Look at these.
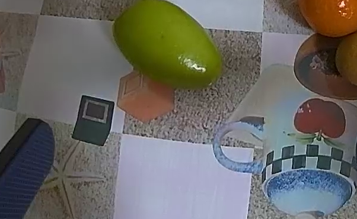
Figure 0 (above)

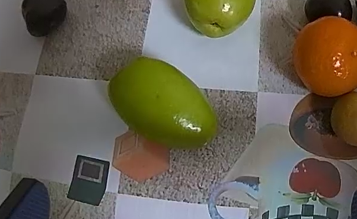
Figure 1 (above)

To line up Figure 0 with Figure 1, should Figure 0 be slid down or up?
Down.
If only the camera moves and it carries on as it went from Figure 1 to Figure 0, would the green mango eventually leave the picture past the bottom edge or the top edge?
The top edge.
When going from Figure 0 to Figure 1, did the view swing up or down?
Up.
